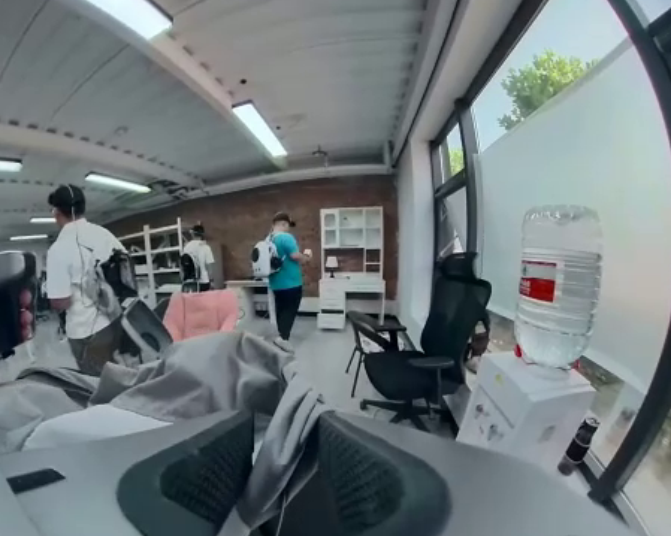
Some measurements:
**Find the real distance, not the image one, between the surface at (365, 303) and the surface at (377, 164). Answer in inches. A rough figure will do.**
99

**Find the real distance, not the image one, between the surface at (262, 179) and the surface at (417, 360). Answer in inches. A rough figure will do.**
161

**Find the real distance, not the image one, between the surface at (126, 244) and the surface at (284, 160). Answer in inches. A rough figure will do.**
176

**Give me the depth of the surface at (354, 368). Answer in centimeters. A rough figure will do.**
240

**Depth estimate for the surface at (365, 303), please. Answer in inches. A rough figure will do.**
169

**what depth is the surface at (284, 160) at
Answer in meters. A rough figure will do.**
4.03

